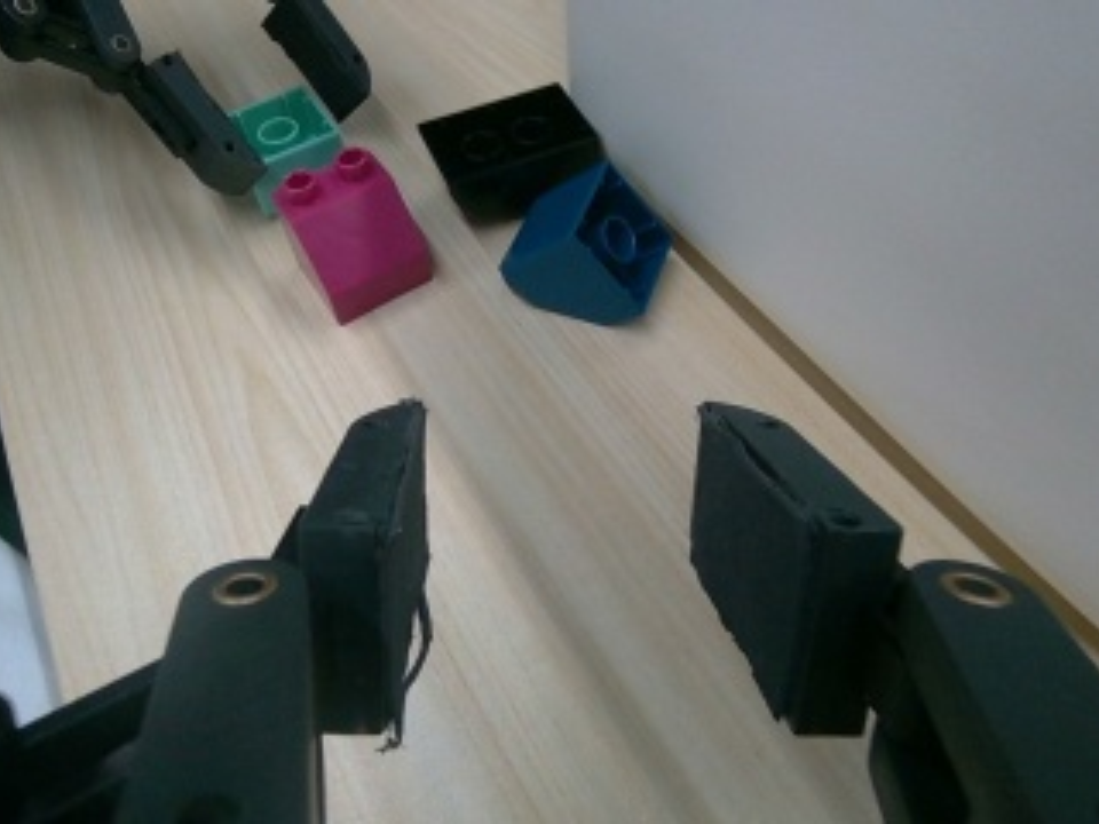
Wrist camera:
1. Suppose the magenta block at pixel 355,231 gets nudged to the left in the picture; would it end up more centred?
No
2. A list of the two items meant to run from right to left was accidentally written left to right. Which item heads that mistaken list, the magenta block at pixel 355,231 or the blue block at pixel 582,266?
The magenta block
